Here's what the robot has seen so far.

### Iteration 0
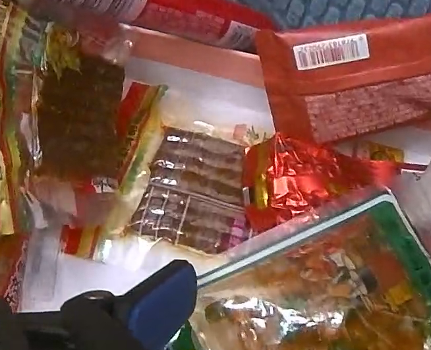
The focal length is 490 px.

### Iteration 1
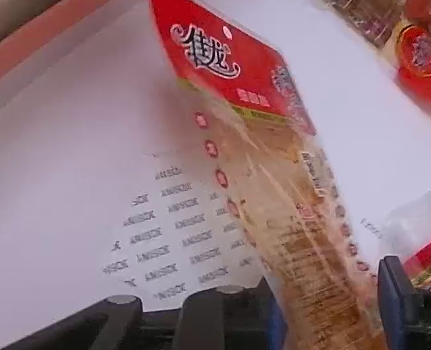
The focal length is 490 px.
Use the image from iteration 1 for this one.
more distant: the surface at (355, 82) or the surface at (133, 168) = the surface at (355, 82)
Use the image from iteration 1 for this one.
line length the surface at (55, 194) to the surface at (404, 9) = 25.8 centimetres
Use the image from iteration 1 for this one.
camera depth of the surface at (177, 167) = 20.0 centimetres
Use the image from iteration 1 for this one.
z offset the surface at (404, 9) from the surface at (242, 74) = 12.7 centimetres
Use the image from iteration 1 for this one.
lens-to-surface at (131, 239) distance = 18.2 centimetres
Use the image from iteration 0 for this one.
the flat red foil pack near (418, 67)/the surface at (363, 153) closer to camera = the flat red foil pack near (418, 67)
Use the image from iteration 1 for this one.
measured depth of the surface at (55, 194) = 17.6 centimetres
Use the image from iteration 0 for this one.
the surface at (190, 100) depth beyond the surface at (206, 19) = 4.0 centimetres
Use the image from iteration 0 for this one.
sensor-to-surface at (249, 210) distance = 20.4 centimetres
